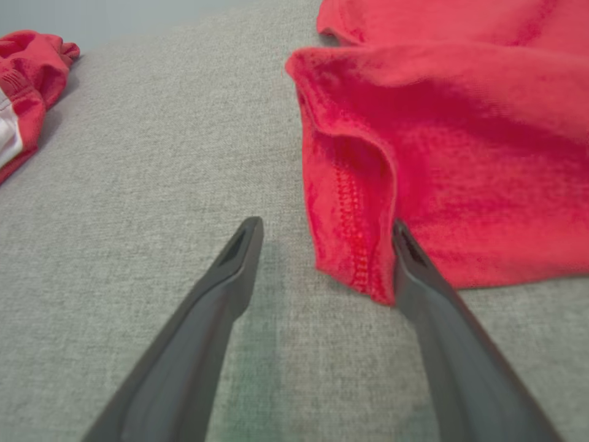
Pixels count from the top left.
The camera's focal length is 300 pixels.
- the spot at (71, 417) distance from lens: 10 cm
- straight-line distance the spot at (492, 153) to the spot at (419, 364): 7 cm
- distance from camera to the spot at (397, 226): 9 cm
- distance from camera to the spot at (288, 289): 10 cm
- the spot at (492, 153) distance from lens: 9 cm
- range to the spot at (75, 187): 16 cm
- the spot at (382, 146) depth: 10 cm
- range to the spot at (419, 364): 8 cm
